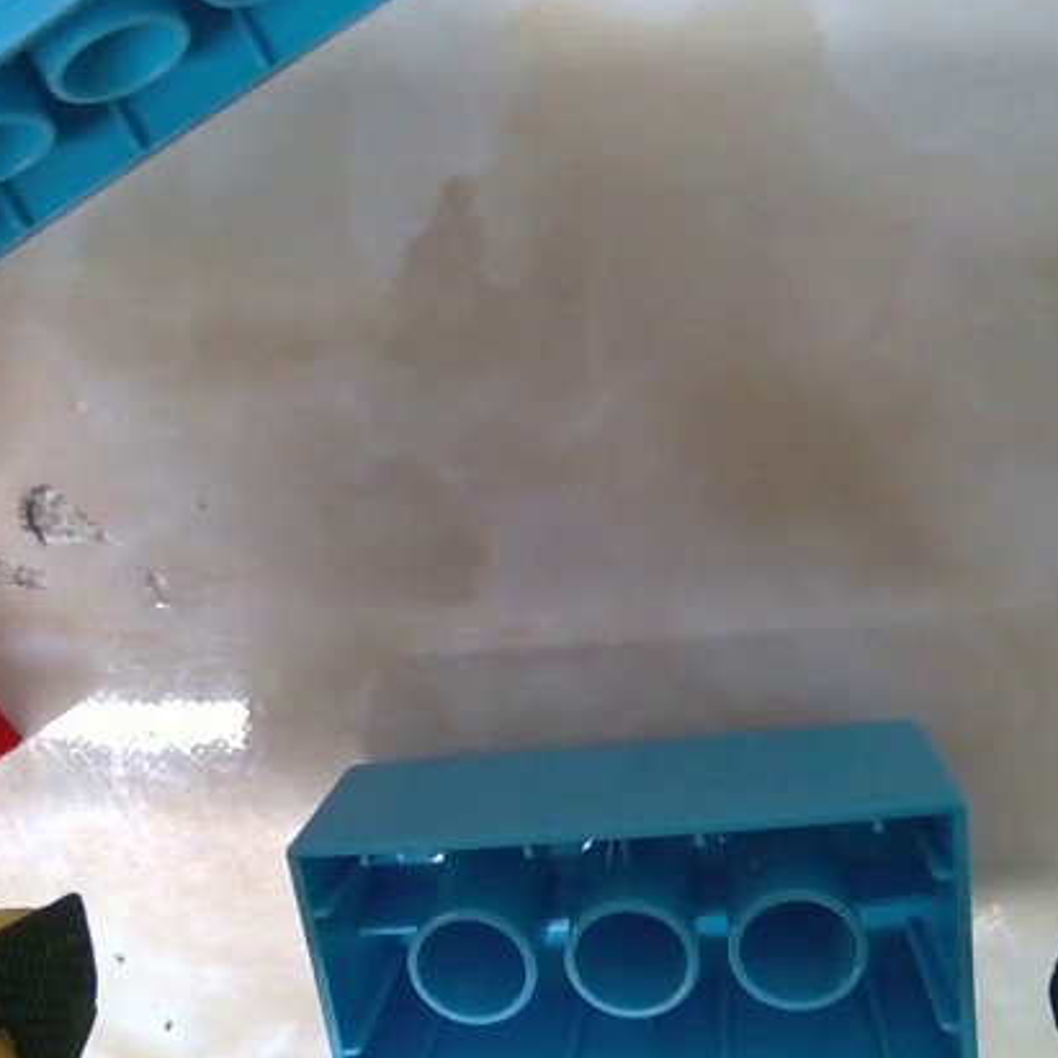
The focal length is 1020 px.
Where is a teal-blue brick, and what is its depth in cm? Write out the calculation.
Position in the image: (639, 943)
Edge pixels: (308, 935), (969, 908)
Size in pixels = √((969 − 308)² + (935 − 908)²) = 662 px
Real size ≈ 6.3 cm
Depth = focal length × real size / size in pixels = 1020 × 6.3 / 662 = 9.7 cm
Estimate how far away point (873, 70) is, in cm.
9.6
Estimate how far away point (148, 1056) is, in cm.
13.5
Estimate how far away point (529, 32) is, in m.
0.099
